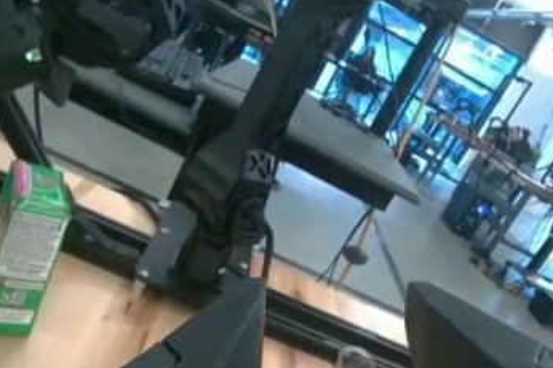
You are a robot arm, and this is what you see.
| left/right shift for the green box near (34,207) | 201 millimeters left |
| remaining stroke from the fingertips to the green box | 251 millimeters |
